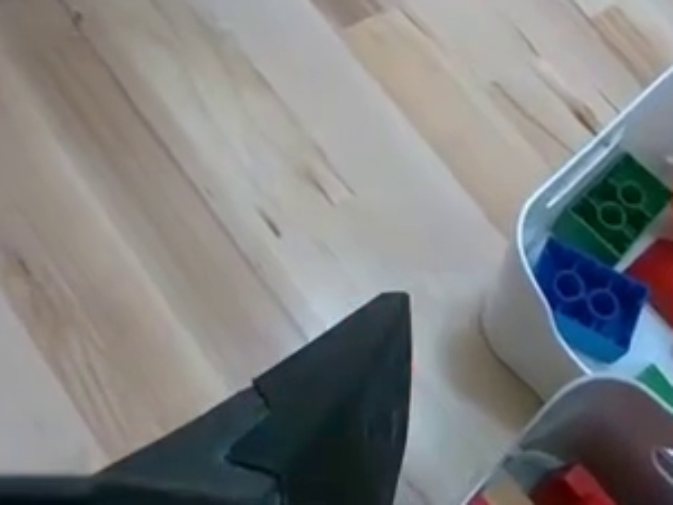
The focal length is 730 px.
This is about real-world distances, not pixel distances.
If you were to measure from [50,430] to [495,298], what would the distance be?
0.16 m

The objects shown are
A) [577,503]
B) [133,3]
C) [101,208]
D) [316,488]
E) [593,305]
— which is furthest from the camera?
[133,3]

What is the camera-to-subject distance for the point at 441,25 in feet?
1.21

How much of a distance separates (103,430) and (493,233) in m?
0.17

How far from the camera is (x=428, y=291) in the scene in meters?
0.31

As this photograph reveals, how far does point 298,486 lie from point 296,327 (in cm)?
23.6

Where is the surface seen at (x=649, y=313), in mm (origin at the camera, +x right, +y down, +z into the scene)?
(137, 28, 302)

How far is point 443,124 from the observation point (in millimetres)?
344

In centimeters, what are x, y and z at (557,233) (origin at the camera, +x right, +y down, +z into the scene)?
(9.5, -0.8, 30.1)

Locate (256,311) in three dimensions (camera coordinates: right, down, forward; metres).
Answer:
(-0.030, 0.023, 0.302)

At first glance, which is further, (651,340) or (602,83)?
(602,83)

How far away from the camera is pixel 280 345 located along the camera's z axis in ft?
0.98

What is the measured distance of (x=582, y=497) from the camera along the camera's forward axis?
237mm

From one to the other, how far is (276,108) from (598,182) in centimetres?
14.9

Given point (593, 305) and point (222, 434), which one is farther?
point (593, 305)

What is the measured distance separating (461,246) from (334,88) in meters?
0.10

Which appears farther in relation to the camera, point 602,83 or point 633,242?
point 602,83

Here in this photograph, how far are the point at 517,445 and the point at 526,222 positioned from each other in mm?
74

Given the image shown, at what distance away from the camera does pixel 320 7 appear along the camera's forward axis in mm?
366

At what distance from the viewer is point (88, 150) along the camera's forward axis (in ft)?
1.06

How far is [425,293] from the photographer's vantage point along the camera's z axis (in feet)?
1.02

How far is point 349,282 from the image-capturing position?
1.016ft

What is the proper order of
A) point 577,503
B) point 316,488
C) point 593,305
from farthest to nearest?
point 593,305 → point 577,503 → point 316,488
